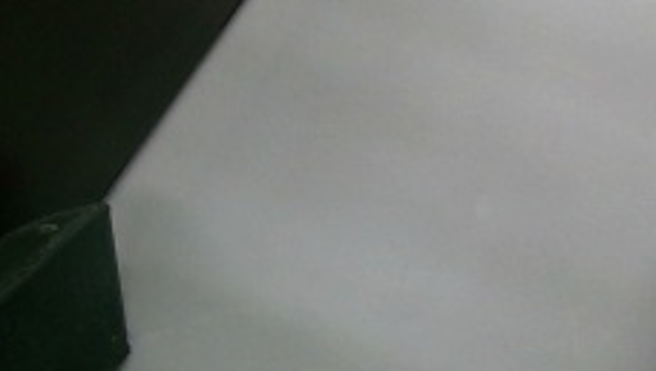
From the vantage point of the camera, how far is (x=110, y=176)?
12.8cm

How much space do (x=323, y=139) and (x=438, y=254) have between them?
0.034 metres

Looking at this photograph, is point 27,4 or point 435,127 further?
point 435,127

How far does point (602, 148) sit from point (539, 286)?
0.108ft

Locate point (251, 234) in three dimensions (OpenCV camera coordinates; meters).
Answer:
(-0.015, 0.010, 0.124)

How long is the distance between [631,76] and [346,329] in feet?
0.267

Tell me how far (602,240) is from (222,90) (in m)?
0.085

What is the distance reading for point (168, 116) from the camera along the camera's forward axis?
137 mm

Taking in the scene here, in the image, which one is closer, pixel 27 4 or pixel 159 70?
pixel 27 4

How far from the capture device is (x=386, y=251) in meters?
0.120

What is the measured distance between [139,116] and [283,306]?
0.048 metres

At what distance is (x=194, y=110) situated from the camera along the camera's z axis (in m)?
0.137

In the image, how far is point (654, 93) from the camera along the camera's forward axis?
0.129 meters

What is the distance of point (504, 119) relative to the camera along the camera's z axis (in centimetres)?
12.9

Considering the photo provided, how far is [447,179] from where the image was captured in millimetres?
125

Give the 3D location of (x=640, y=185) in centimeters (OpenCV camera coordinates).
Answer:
(6.2, 0.0, 12.0)

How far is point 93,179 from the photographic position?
0.124 metres

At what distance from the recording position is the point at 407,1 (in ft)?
0.475

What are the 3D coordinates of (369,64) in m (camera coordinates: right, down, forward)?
(0.009, -0.027, 0.138)

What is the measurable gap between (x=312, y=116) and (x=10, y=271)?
7.5 centimetres
